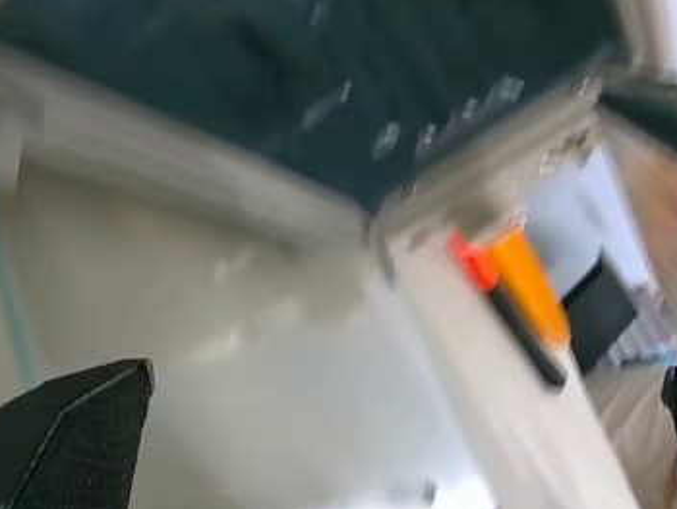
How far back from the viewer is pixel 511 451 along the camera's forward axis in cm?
42.9

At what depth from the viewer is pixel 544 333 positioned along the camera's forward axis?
0.63m

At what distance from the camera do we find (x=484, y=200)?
0.38m

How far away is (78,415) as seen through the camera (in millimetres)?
77

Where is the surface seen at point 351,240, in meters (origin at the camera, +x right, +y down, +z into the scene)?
(0.006, -0.006, 0.371)

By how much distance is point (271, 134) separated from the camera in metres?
0.30

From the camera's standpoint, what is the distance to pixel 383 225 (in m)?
0.39

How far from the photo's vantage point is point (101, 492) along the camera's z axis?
3.19 inches

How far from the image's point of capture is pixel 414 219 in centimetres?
38.6

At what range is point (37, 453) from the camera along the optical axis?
0.222ft

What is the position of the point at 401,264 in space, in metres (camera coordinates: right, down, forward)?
(0.034, 0.006, 0.414)
